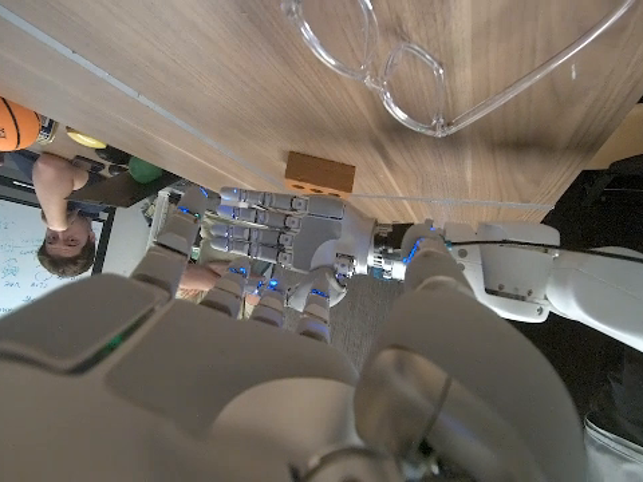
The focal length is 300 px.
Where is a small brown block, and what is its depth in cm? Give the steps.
Location: (315, 176)
Edges: (285, 169), (352, 184)
Apparent size = √((352 − 285)² + (184 − 169)²) = 69 px
Real size ≈ 9.8 cm
Distance from the camera = focal length × real size ÷ apparent size = 300 × 9.8 ÷ 69 = 42.6 cm
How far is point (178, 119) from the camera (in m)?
0.396
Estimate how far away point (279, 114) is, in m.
0.331
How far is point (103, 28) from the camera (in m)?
0.248
